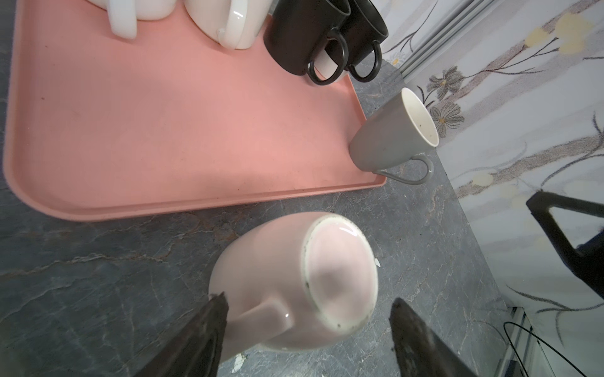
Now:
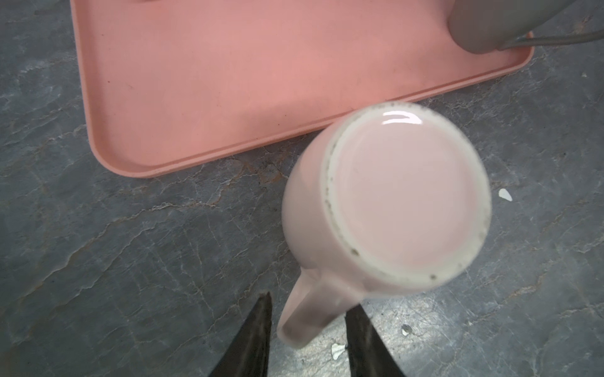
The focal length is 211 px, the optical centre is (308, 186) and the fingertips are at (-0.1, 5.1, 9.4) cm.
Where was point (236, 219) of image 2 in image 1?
[184, 276]
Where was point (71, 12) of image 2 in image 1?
[15, 13]
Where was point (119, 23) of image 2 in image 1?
[75, 45]
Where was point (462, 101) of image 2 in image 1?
[355, 197]
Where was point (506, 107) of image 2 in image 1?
[375, 206]
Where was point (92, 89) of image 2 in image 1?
[21, 102]
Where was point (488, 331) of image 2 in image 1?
[372, 364]
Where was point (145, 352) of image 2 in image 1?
out of view
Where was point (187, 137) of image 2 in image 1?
[142, 184]
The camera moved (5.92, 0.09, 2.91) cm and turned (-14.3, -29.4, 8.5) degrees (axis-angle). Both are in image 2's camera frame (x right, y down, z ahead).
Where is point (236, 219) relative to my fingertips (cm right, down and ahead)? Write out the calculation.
Same point in image 1: (184, 276)
Lens distortion: small
With the camera's turn undone = (184, 276) rotated by (14.3, 29.4, -8.5) degrees = (316, 218)
Shift in x = 316 - 236 = 80 px
Pixels from centre = 316 - 308 = 8 px
Depth = (focal length × move right - pixels from centre × move ahead) / shift = (211 × 5.92 - 8 × 2.91) / 80 = (1249.12 - 23.28) / 80 = 1225.84 / 80 = 15.3 cm
Right of the camera = (x - centre x) × depth / focal length = (236 - 308) × 15.3 / 211 = -5.2 cm
Down from the camera = (y - centre y) × depth / focal length = (219 - 186) × 15.3 / 211 = 2.4 cm
From the fingertips = (right, down, depth) - fingertips = (-5.2, 2.4, 15.3) - (-0.1, 5.1, 9.4) = (-5.1, -2.7, 5.9) cm
Is that point where the fingertips would close? no
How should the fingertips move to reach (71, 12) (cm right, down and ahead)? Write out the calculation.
Same point in image 1: (15, 13)
Lens distortion: small
With the camera's turn undone = (15, 13) rotated by (14.3, 29.4, -8.5) degrees = (171, 40)
Shift in x = 171 - 71 = 100 px
Pixels from centre = 171 - 308 = -137 px
Depth = (focal length × move right - pixels from centre × move ahead) / shift = (211 × 5.92 - (-137) × 2.91) / 100 = (1249.12 - (-398.67)) / 100 = 1647.79 / 100 = 16.5 cm
Right of the camera ≈ -18.6 cm
Down from the camera ≈ -12.7 cm
From the fingertips = (right, down, depth) - fingertips = (-18.6, -12.7, 16.5) - (-0.1, 5.1, 9.4) = (-18.5, -17.8, 7.1) cm
Is that point where the fingertips would close? no
